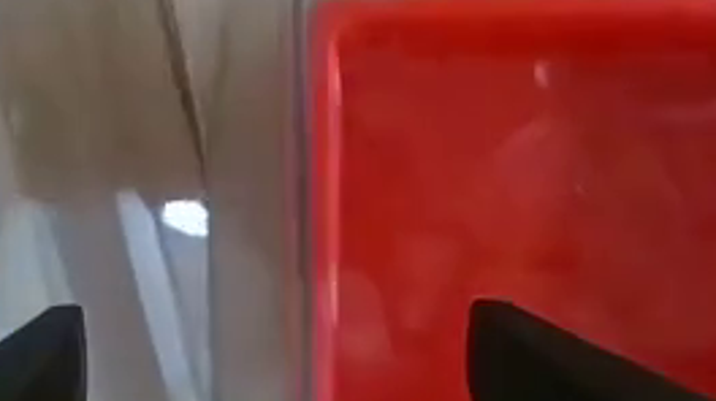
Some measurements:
<question>Pixel column 432, row 345 is how far from the camera, in centimetres? Format: JSON</question>
<answer>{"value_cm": 23.6}</answer>
<question>The pink-red basket seen at column 676, row 272 is how far from the camera, in centimetres? Format: JSON</question>
<answer>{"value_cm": 24.7}</answer>
<question>What's the camera depth reading for pixel column 511, row 196, in centimetres? Format: JSON</question>
<answer>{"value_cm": 23.2}</answer>
<question>How much distance separates the camera from pixel column 652, row 41, in centimetres? Format: JSON</question>
<answer>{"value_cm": 22.9}</answer>
<question>Distance of pixel column 280, row 348 from the lens, in centimetres? Format: JSON</question>
<answer>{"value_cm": 22.7}</answer>
<question>how far between the pink-red basket seen at column 676, row 272 and pixel column 454, row 39
Use centimetres. Format: JSON</question>
<answer>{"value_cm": 8.8}</answer>
